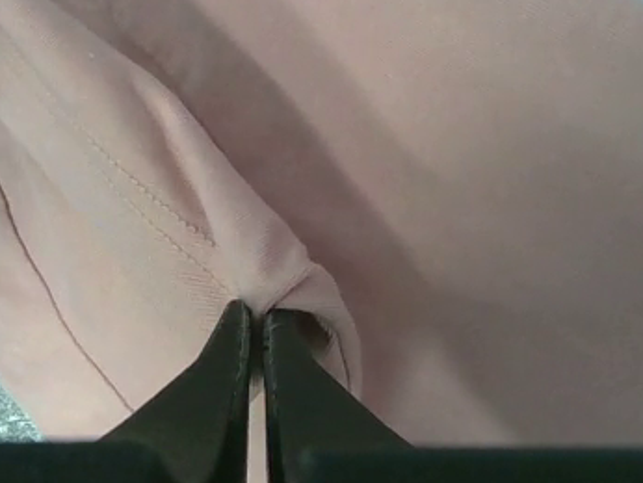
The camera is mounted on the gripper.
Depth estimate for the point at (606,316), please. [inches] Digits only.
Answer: 6
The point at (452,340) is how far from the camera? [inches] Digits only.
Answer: 7
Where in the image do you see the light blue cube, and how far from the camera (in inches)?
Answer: no light blue cube in view
